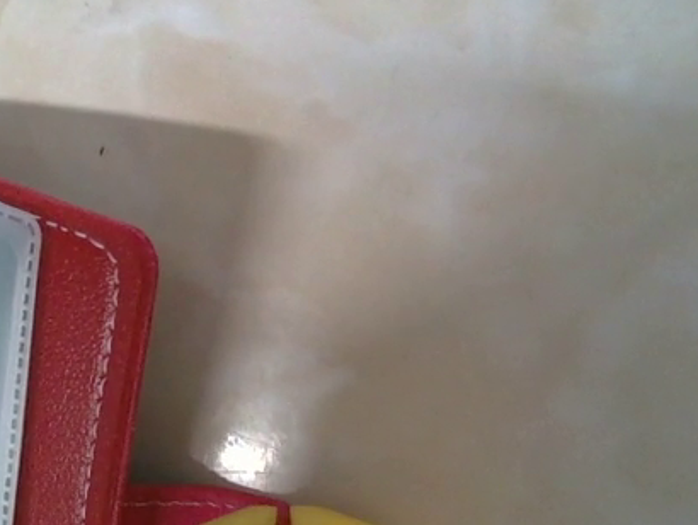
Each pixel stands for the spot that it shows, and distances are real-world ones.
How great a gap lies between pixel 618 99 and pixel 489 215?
2.0cm

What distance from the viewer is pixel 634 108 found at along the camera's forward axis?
8.4 cm

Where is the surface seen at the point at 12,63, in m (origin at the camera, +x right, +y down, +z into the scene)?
(-0.052, -0.031, 0.100)

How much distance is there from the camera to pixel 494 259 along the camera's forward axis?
0.290ft

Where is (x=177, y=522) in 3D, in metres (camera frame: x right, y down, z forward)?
(-0.026, 0.039, 0.097)

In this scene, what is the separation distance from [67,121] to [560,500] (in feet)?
0.290

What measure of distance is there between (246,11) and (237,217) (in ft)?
0.092

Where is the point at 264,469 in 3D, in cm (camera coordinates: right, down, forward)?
(-1.3, 3.1, 9.8)

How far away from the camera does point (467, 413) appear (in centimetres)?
9.1

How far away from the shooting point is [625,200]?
0.085m

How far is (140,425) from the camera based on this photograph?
10.2cm

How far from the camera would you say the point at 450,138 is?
0.289ft

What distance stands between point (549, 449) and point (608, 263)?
0.083ft

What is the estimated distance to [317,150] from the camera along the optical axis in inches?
3.61

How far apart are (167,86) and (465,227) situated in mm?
46

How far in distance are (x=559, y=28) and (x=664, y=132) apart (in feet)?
0.058

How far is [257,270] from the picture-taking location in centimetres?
9.5

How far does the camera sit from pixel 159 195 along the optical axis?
3.81 inches
